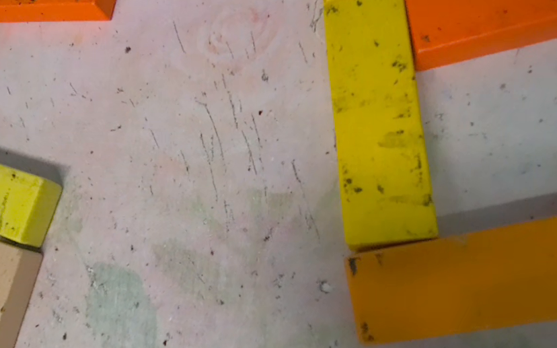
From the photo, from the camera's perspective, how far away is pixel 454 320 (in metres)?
0.15

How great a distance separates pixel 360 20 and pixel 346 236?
0.08 meters

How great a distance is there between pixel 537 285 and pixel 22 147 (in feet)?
0.74

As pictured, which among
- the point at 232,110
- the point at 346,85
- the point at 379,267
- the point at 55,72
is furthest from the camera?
the point at 55,72

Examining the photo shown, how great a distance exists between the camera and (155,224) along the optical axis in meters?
0.19

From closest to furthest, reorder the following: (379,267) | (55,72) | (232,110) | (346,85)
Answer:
(379,267)
(346,85)
(232,110)
(55,72)

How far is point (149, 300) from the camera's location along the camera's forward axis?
0.600 ft

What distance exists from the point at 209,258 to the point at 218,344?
3.2 cm

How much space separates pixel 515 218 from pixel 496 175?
15mm

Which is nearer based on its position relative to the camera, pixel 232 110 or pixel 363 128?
pixel 363 128

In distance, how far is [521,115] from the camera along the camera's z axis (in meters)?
0.17

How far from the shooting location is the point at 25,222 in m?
0.19

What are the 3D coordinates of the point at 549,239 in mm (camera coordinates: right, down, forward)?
(80, 19, 148)

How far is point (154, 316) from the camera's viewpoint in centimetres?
18.1

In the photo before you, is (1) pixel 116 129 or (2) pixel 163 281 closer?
(2) pixel 163 281

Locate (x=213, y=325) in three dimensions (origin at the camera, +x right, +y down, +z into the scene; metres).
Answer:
(-0.026, 0.056, 0.174)

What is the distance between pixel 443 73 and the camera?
185 millimetres

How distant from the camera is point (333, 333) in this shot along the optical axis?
0.17m

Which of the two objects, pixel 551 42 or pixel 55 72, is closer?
pixel 551 42

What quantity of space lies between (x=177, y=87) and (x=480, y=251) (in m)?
0.14

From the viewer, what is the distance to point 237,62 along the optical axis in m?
0.21

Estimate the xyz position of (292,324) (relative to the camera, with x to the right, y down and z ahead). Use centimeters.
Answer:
(0.4, 5.3, 16.9)
